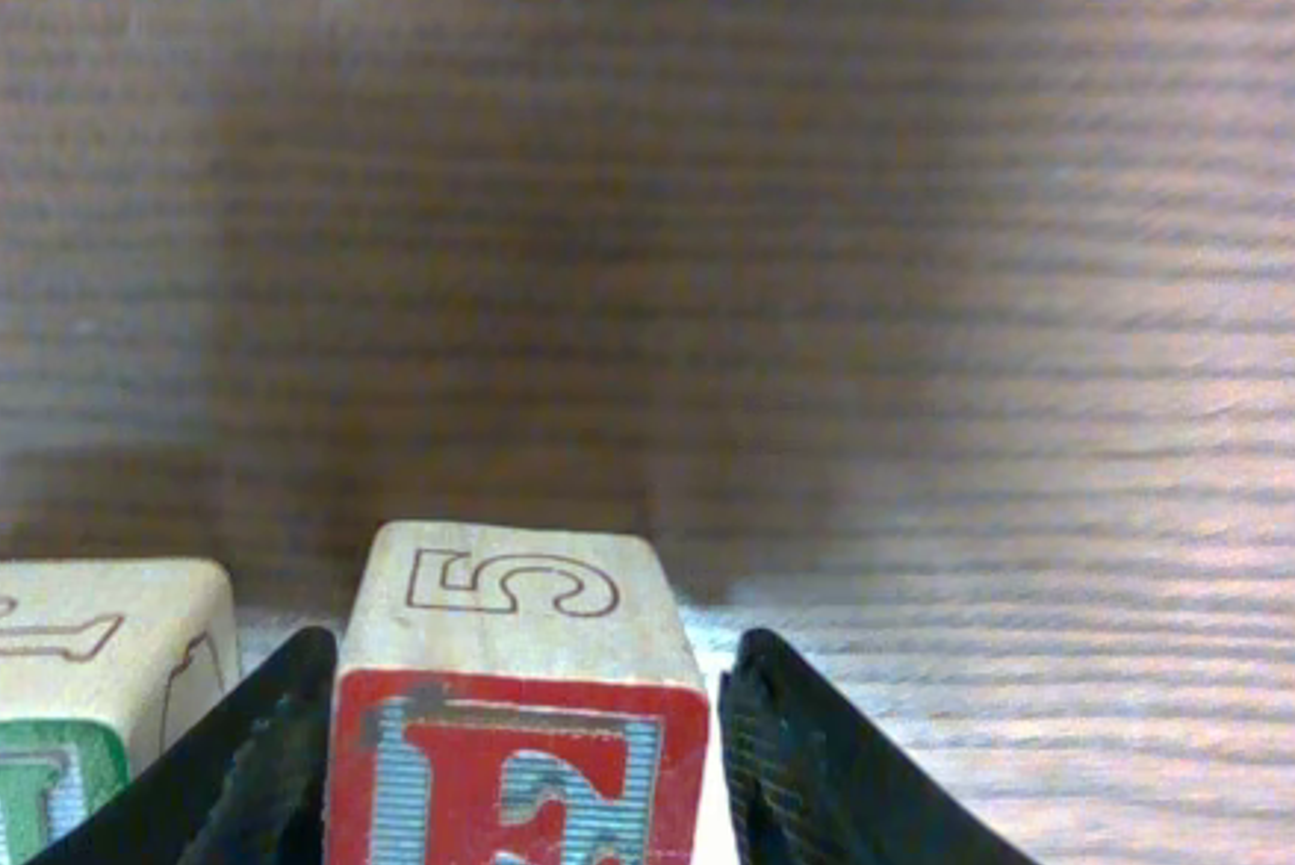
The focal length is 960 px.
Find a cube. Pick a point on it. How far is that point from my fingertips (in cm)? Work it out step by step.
Where the fingertips would meet: pixel (517, 686), depth ≈ 9.5 cm
Cube: pixel (523, 701), depth ≈ 7.5 cm
Forward = object depth - fingertip depth = 7.5 - 9.5 = -2.0 cm
Right of the fingertips ≈ 0.1 cm
Down from the fingertips ≈ -0.6 cm
Distance = √(forward² + right² + down²) = √((-2.0)² + 0.1² + (-0.6)²) = 2.1 cm
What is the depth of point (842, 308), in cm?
10.0
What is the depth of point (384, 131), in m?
0.095
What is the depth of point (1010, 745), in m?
0.111
